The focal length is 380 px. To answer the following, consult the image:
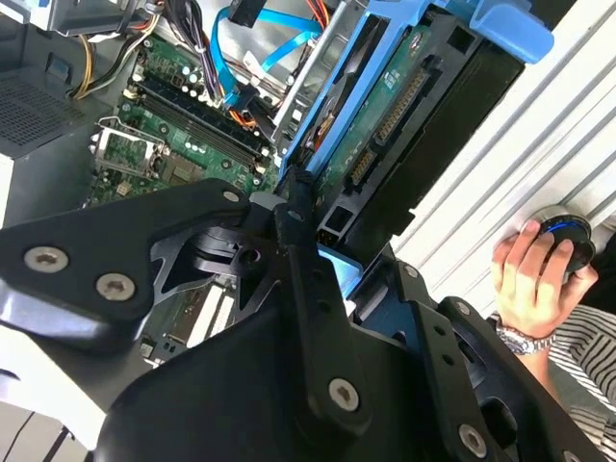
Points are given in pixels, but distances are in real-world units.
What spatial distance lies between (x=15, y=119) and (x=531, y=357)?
0.648m

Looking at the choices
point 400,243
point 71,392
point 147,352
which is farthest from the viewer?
point 400,243

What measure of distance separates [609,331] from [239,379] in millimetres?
813

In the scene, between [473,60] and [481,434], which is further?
[473,60]

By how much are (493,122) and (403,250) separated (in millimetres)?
182

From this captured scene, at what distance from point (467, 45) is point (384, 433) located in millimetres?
91

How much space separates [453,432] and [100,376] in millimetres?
61

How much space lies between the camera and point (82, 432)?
0.062m

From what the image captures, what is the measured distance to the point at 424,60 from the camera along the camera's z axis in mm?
100

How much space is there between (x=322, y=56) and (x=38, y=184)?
0.909 feet

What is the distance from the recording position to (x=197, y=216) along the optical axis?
9.5 centimetres

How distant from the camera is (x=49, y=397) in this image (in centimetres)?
6.4

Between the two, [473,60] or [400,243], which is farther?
[400,243]

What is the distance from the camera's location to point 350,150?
4.95 inches

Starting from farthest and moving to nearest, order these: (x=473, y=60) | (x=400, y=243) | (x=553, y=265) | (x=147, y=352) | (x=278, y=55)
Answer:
(x=400, y=243), (x=553, y=265), (x=147, y=352), (x=278, y=55), (x=473, y=60)

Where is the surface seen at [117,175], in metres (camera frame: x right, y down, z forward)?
(-0.218, -0.062, 0.440)

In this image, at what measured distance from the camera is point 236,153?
1.350 feet

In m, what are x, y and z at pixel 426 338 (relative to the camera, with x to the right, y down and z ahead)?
(0.028, 0.025, 0.088)

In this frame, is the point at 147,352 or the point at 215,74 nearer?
the point at 215,74

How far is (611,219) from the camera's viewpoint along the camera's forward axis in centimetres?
65.1

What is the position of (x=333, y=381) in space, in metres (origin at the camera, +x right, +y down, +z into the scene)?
(0.005, 0.026, 0.065)

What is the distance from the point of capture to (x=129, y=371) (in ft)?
0.213

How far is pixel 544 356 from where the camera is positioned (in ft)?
1.717
